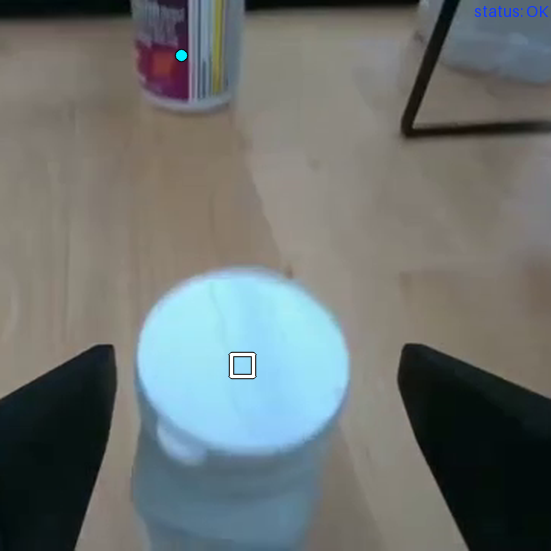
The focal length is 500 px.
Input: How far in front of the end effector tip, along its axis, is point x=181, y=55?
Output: 20.7 cm.
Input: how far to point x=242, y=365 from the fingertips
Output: Something like 2.0 cm.
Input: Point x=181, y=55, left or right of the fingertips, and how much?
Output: My estimate is 2.6 cm to the left.
